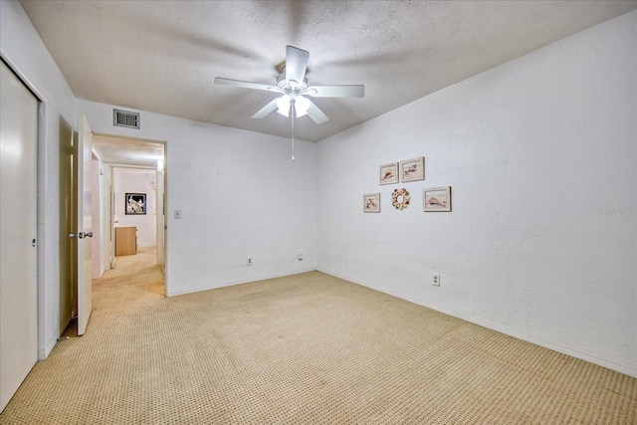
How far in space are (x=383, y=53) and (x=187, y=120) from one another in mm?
2634

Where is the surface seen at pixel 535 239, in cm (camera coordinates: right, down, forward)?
(174, 21, 209)

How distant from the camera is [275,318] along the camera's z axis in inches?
103

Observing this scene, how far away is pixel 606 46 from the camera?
176 centimetres

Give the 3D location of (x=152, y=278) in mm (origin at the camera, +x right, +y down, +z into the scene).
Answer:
(-2691, 1067, 4250)

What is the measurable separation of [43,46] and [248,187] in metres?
2.42

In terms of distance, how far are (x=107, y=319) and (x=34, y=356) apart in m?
0.82

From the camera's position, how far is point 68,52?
1996mm

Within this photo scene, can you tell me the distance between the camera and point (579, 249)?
1.88m

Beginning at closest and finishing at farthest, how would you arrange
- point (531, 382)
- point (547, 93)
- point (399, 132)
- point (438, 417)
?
point (438, 417) → point (531, 382) → point (547, 93) → point (399, 132)

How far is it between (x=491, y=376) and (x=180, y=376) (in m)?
2.03

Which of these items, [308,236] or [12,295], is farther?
[308,236]

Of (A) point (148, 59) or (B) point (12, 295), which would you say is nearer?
(B) point (12, 295)

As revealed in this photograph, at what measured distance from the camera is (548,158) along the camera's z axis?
2.01m

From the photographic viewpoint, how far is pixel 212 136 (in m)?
3.64

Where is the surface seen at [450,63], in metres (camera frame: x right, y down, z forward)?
(1.12, -1.26, 2.21)

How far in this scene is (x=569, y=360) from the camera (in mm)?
1868

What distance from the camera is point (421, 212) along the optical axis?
2947 millimetres

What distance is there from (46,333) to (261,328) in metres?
1.54

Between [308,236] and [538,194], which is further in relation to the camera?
[308,236]

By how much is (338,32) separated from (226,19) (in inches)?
29.3

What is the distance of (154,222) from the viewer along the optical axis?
8148 millimetres

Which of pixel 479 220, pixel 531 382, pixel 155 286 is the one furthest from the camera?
pixel 155 286
